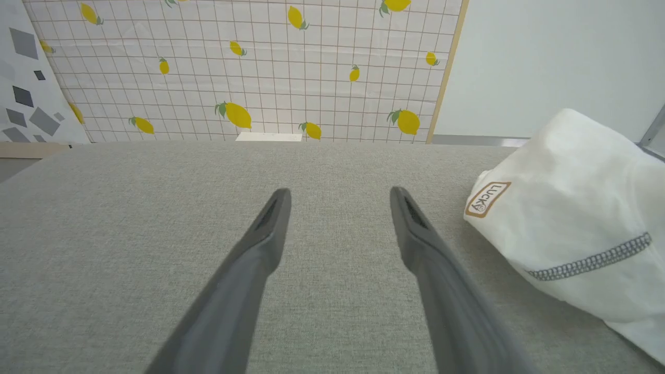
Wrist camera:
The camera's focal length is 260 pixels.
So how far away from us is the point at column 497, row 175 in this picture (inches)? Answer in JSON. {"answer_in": 8.7}
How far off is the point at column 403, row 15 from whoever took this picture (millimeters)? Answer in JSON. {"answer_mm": 708}
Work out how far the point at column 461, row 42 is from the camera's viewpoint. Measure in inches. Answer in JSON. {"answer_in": 35.2}
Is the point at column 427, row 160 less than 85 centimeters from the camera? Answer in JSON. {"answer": true}
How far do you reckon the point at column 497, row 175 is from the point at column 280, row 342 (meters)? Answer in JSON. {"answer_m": 0.215}
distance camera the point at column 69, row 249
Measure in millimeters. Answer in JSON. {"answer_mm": 204}
